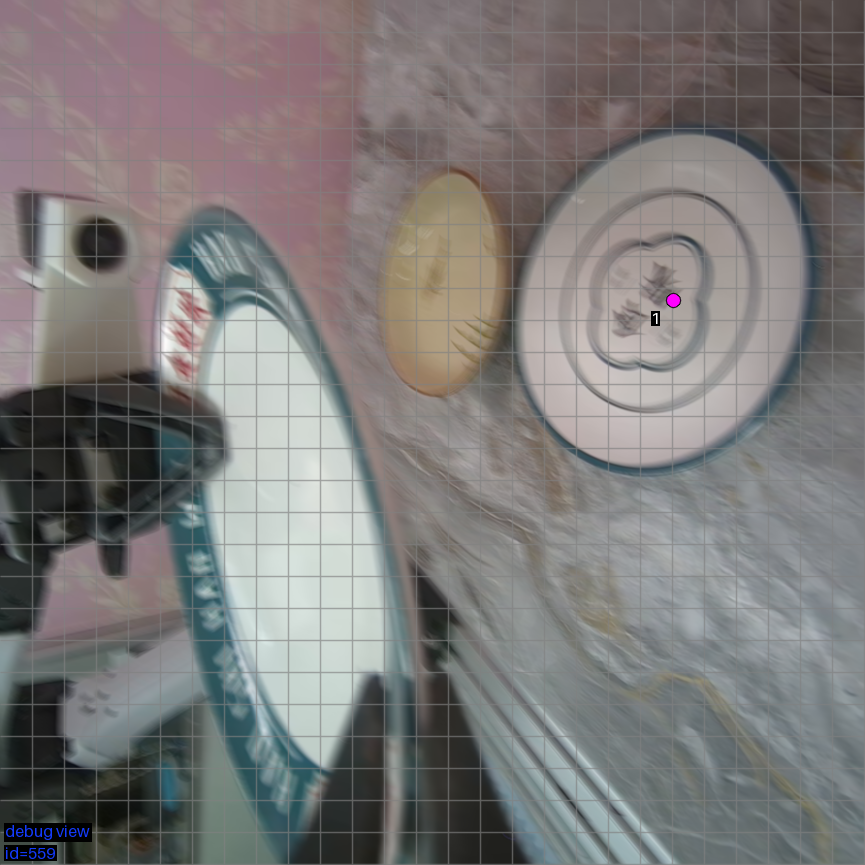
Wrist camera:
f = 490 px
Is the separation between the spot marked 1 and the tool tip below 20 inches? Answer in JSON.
{"result": true}

